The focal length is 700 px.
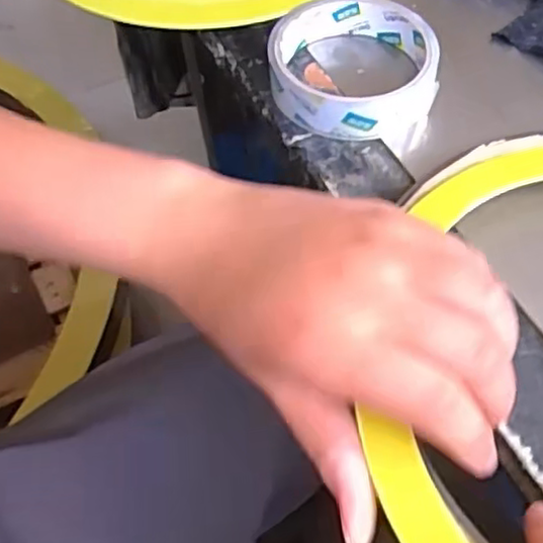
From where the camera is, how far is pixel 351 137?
34.5 centimetres

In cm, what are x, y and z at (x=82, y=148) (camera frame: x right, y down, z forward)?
(-8.0, -5.4, 30.6)

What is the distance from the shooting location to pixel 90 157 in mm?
302

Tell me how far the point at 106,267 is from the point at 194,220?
41 mm

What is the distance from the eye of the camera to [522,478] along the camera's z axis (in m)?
0.264

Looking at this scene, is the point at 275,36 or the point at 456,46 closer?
the point at 275,36

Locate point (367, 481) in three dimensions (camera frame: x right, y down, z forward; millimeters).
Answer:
(32, 66, 239)

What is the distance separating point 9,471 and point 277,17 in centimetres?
31.1

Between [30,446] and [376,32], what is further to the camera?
[30,446]

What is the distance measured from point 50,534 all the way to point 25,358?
66.3 cm

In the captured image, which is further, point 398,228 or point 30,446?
point 30,446

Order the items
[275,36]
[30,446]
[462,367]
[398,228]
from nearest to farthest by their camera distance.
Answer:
[462,367] → [398,228] → [275,36] → [30,446]

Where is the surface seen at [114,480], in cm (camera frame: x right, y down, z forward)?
(-9.5, 12.7, 49.2)

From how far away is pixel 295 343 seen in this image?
23.1 cm

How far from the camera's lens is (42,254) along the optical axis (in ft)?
0.955

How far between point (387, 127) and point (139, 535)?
31.6cm

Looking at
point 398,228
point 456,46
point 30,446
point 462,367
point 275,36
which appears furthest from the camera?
point 30,446

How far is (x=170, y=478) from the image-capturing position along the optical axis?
1.648 ft

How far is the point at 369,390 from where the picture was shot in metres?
0.224

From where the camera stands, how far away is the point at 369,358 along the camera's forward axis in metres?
0.223

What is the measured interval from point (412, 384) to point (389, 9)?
235 mm

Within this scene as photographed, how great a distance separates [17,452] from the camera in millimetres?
467

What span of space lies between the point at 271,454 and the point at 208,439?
45 millimetres
